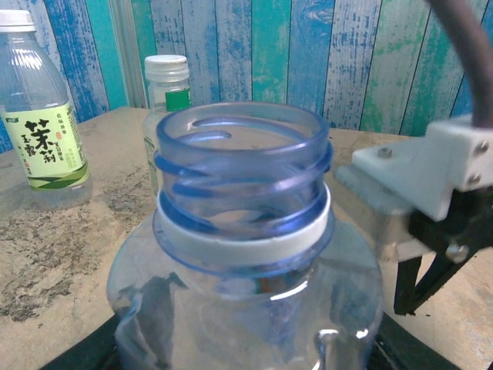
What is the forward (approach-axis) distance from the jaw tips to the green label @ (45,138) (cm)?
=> 22.1
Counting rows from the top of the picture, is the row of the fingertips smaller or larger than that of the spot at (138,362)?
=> smaller
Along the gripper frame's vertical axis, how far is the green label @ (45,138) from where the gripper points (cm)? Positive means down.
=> 2.2
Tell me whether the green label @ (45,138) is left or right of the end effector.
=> left
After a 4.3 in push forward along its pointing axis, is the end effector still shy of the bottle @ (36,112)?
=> yes
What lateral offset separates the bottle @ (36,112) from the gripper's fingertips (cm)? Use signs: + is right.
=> -20.8
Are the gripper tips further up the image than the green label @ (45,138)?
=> no
